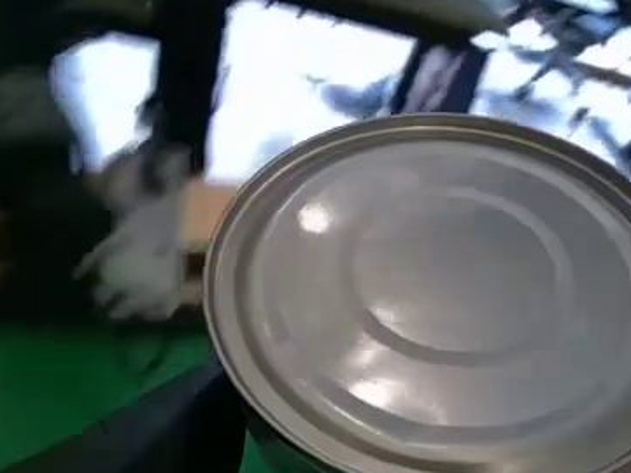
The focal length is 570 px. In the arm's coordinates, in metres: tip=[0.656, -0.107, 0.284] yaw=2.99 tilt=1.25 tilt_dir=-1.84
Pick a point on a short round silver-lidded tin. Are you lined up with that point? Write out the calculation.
Short round silver-lidded tin: pixel (453, 335)
Where the gripper would land if lowered straight down: (457, 369)
Offset right in the image: about -0.010 m
Offset up in the image: about -0.011 m, after correcting for the viewing angle (in raw pixels, the point is above the landing spot)
Image right, in the arm's axes = (cos(yaw), sin(yaw)) = (cos(2.99), sin(2.99)) = (-0.989, 0.151)
Image up, in the arm's axes = (-sin(yaw), cos(yaw)) = (-0.151, -0.989)
Move = offset right * image right + offset up * image up = -0.010 * (-0.989, 0.151) + (-0.011) * (-0.151, -0.989) = (0.012, 0.009) m
Goal = tip + move = (0.656, -0.107) + (0.012, 0.009) = (0.668, -0.098) m
Length of the move = sqrt(0.012^2 + 0.009^2) = 0.015 m
Lined up (within 0.02 m)? 0.015 < 0.02, so yes
